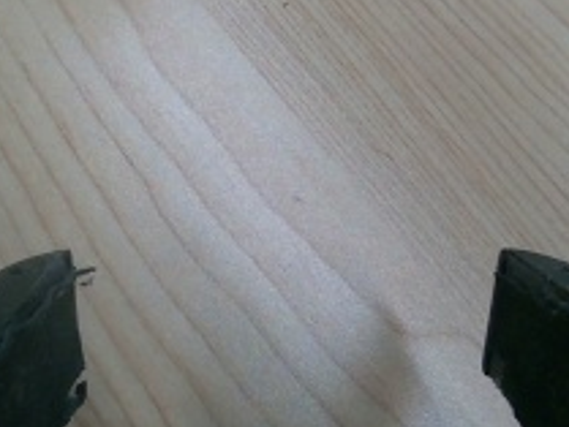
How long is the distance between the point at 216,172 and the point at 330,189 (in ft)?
0.092

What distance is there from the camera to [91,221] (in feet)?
0.448

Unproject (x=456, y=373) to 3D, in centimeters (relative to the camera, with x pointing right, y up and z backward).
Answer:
(3.9, -3.7, -13.6)

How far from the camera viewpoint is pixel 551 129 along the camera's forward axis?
15.9cm

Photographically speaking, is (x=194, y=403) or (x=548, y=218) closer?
(x=194, y=403)

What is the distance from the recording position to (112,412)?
124 mm

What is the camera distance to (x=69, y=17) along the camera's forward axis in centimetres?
15.2

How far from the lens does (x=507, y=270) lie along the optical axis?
95 millimetres

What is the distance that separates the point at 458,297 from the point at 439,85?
0.181 ft

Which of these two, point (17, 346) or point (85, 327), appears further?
point (85, 327)

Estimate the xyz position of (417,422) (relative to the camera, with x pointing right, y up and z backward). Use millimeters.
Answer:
(30, -47, -131)

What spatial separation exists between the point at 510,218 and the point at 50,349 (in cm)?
11.3

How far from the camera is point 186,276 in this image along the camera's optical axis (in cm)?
13.5

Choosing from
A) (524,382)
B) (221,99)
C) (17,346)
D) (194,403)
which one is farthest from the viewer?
(221,99)

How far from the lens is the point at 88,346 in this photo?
12.8 cm

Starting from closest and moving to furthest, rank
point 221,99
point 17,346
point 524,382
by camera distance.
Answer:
point 17,346
point 524,382
point 221,99

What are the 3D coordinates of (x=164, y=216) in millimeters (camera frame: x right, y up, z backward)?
(-29, -1, -139)

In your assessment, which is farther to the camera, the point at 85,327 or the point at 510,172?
the point at 510,172

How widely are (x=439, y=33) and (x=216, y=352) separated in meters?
0.102

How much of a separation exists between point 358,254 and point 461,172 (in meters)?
0.034

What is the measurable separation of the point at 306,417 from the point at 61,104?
0.313ft

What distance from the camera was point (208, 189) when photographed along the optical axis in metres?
0.142

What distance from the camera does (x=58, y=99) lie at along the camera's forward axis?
0.145 meters
